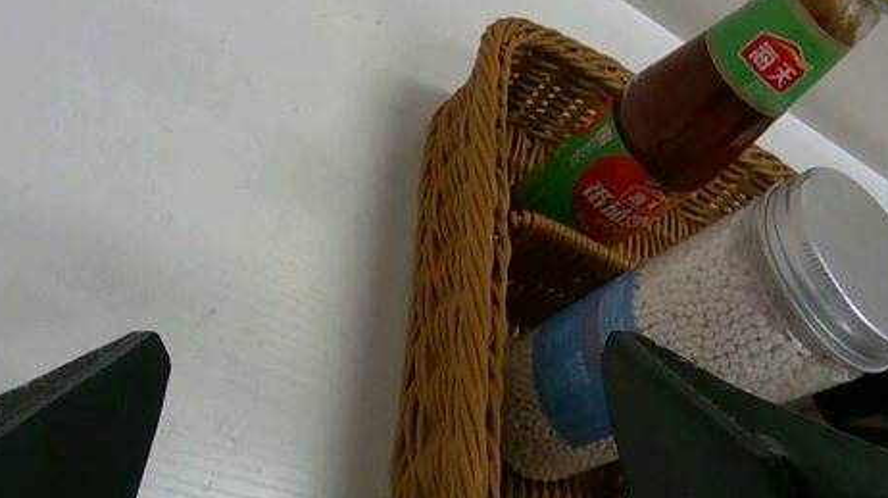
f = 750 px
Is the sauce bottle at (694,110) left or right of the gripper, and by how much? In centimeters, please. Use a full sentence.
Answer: The TCP must translate sideways to align with the sauce bottle at (694,110), by 11.1 centimeters right.
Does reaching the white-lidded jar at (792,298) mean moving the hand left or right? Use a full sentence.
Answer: The side of the gripper that the white-lidded jar at (792,298) is on is the right.
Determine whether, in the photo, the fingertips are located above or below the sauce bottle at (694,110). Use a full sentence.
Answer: The fingertips appear below the sauce bottle at (694,110) in the photo.
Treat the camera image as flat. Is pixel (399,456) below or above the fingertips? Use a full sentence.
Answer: Pixel (399,456) appears below the fingertips in the camera image.
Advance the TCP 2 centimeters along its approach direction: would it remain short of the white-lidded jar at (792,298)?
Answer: Yep.
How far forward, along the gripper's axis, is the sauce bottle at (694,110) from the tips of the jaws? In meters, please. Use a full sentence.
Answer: The fingertips would come level with the sauce bottle at (694,110) after a forward move of 0.137 meters.
